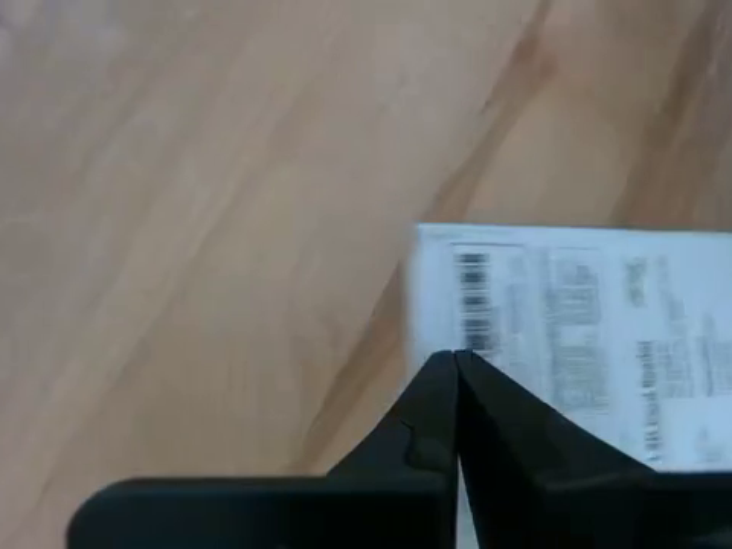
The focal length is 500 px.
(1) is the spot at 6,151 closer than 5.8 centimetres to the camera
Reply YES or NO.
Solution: NO.
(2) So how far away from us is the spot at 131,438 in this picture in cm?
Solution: The distance between the camera and the spot at 131,438 comes out to 12.1 centimetres.
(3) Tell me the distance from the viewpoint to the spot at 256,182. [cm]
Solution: The range from the camera to the spot at 256,182 is 13.4 centimetres.
